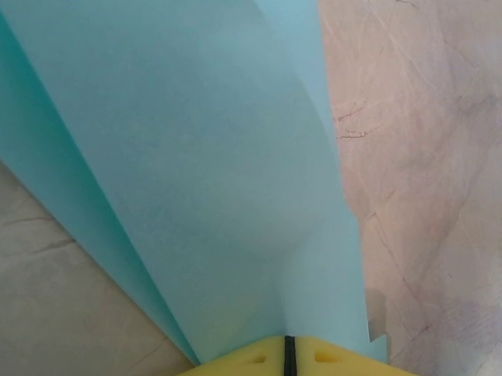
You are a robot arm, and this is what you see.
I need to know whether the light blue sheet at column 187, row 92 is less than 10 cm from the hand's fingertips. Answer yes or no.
yes

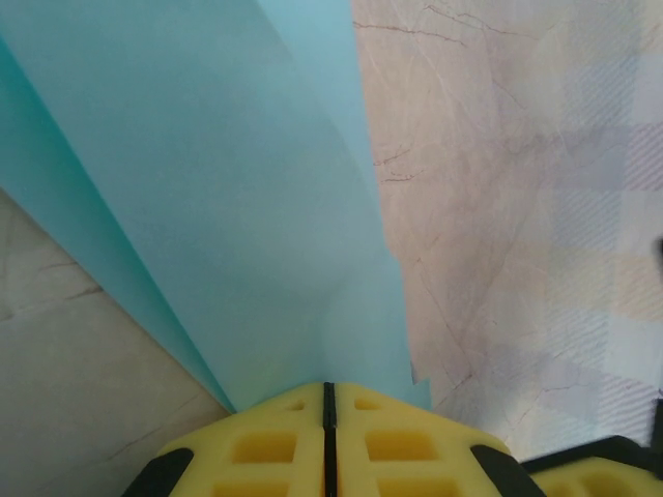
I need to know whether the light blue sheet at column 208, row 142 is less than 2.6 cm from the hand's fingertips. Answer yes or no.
no

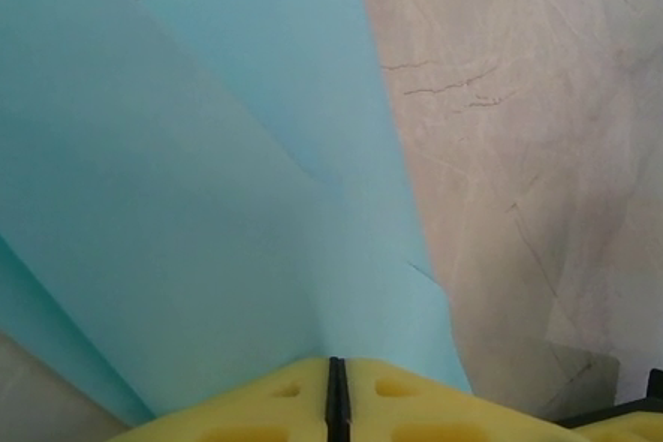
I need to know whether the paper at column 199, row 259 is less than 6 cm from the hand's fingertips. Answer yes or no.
yes

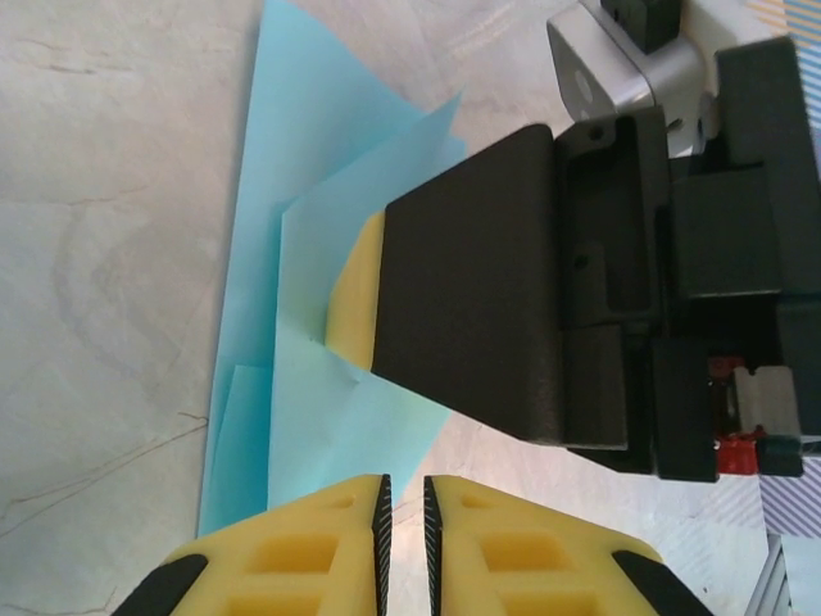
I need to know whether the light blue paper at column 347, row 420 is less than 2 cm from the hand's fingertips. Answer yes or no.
no

